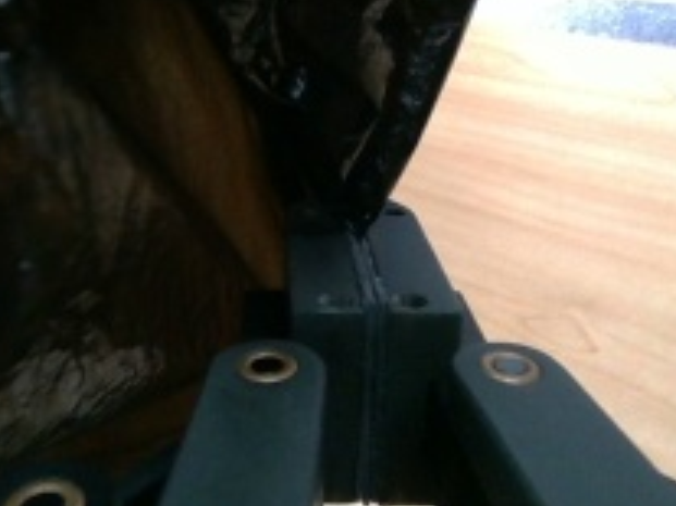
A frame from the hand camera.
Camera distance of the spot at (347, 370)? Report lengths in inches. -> 3.2in, roughly.
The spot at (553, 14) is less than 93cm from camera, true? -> No
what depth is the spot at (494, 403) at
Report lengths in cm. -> It's 6.9cm away.
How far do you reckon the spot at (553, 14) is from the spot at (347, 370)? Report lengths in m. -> It's about 1.692m.
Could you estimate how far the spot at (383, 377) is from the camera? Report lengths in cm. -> Depth: 8.2cm.
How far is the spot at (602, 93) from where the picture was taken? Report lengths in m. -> It's about 0.395m away.
